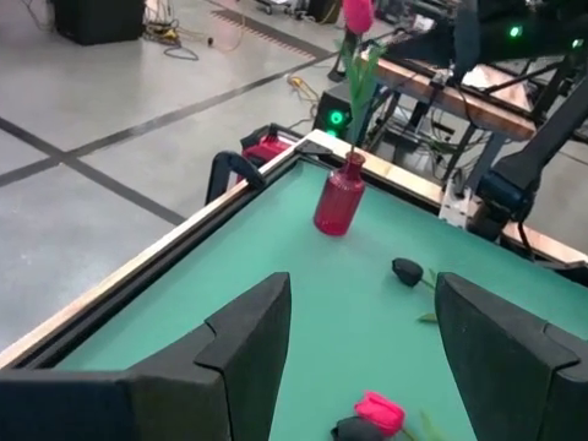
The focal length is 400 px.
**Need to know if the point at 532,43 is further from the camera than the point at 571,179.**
Nope.

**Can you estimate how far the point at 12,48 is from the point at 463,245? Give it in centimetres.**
337.3 centimetres.

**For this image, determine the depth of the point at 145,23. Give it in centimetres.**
372.2 centimetres.

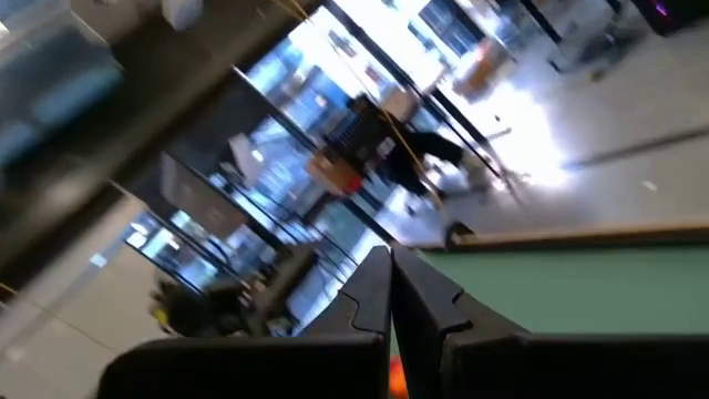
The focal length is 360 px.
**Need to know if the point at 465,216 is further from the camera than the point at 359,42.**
Nope.

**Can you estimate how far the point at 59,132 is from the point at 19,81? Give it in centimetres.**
59.9 centimetres.

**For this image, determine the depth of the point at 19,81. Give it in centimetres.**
234.1 centimetres.

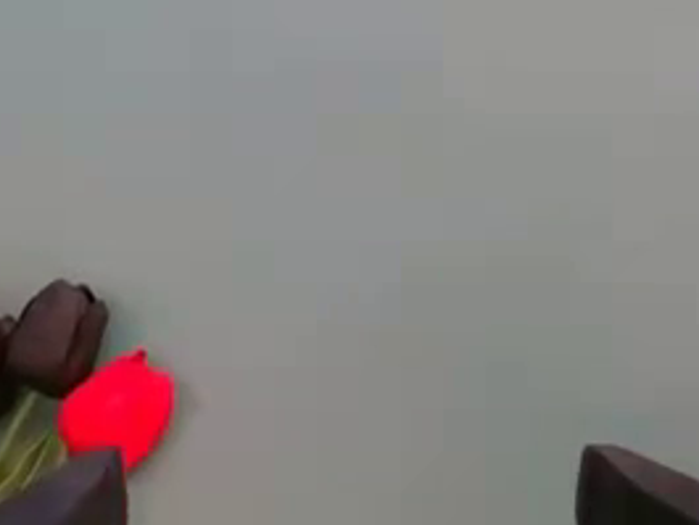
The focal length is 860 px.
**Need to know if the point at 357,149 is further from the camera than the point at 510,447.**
Yep.

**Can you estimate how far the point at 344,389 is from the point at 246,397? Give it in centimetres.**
3.8 centimetres.

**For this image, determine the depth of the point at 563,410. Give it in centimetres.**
29.0 centimetres.

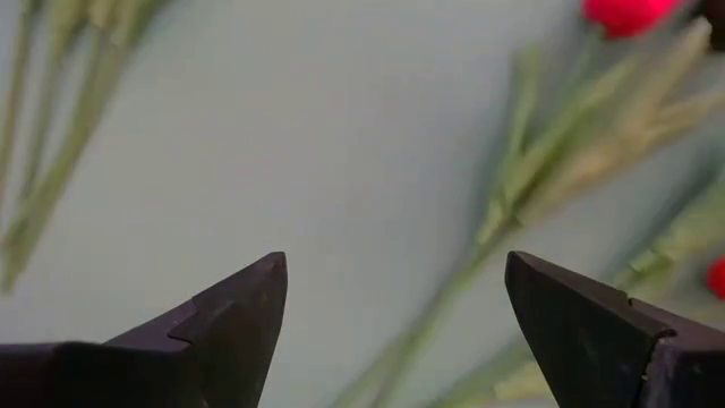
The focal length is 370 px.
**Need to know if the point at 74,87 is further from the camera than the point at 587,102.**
Yep.

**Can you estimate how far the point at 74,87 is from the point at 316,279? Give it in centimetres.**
19.8 centimetres.

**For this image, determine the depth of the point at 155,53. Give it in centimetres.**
21.9 centimetres.

